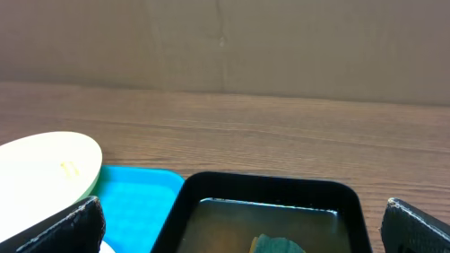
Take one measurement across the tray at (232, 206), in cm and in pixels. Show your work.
Actual size ~ 19.1 cm
Edges: (166, 220), (363, 220)
Size in pixels = 363 - 166 = 197 px
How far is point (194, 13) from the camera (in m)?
0.578
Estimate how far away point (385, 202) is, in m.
0.339
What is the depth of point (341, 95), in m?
0.593
